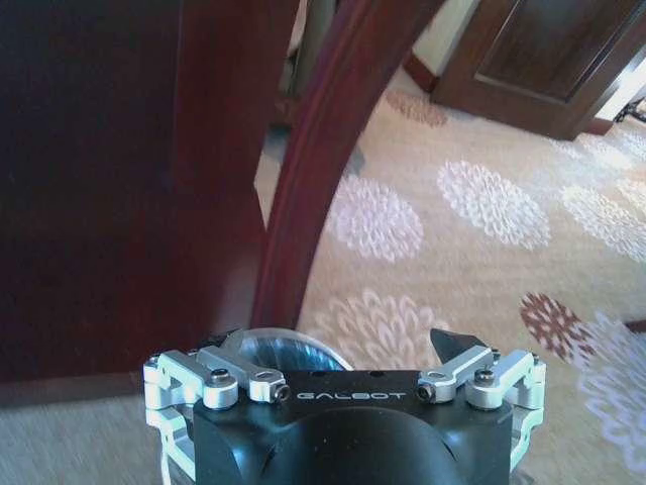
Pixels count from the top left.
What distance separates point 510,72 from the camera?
~176.3 cm
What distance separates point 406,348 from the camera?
~83.2 cm
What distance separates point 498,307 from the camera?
~100.8 cm
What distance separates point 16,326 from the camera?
~55.8 cm
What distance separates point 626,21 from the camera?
~165.1 cm
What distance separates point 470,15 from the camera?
~163.0 cm
